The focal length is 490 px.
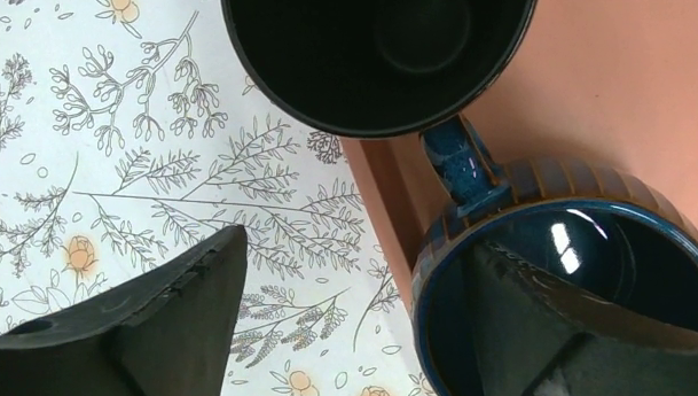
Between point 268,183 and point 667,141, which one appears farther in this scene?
point 268,183

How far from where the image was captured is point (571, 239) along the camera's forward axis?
0.173 m

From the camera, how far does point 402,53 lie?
0.177m

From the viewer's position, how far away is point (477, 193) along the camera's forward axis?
5.21 inches

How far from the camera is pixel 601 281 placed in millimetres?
173

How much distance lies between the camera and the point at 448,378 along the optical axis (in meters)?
0.142

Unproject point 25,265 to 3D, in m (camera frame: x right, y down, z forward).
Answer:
(-0.181, 0.038, 0.280)

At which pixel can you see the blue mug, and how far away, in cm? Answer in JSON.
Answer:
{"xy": [581, 249], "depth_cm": 17.3}

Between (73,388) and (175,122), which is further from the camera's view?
(175,122)

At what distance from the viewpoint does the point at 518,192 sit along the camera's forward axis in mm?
130

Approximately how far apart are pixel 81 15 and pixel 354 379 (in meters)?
0.220

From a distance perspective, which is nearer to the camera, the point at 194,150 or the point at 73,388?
the point at 73,388

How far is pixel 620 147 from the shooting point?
0.565 ft

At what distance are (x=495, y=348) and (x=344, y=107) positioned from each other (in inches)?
2.58

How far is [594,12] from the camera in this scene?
165 millimetres

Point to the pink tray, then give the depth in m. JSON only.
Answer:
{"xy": [650, 64], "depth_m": 0.164}

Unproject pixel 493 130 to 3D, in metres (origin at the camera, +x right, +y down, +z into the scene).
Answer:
(0.054, -0.025, 0.182)

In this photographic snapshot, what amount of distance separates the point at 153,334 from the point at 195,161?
0.533 ft

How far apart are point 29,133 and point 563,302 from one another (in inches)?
10.83
